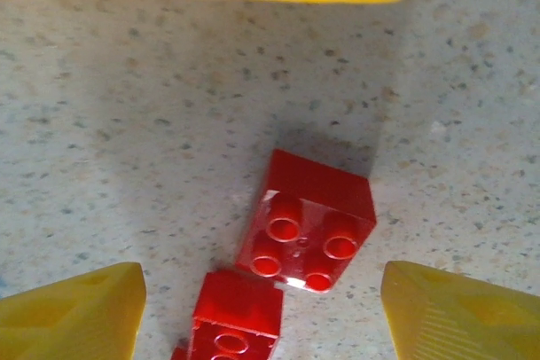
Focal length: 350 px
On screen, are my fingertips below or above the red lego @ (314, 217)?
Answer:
Below
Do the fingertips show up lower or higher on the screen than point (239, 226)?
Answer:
Lower
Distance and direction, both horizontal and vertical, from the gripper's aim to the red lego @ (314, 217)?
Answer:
Right by 1.4 centimetres, up by 1.4 centimetres
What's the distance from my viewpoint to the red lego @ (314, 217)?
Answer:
9.4 centimetres
